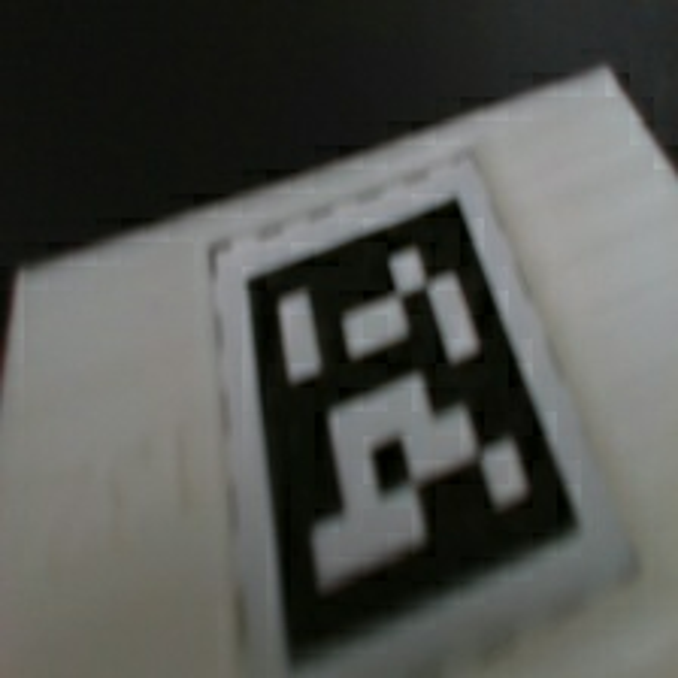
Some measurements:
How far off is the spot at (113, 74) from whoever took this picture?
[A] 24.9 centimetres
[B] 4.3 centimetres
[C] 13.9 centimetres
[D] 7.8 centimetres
[C]
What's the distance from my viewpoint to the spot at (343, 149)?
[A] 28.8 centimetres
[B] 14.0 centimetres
[B]
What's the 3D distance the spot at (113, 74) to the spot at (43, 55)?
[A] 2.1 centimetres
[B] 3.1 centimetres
[A]
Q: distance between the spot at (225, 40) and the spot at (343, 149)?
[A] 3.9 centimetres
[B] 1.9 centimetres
[A]
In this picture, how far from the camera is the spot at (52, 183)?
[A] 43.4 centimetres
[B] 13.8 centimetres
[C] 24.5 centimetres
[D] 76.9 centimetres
[B]
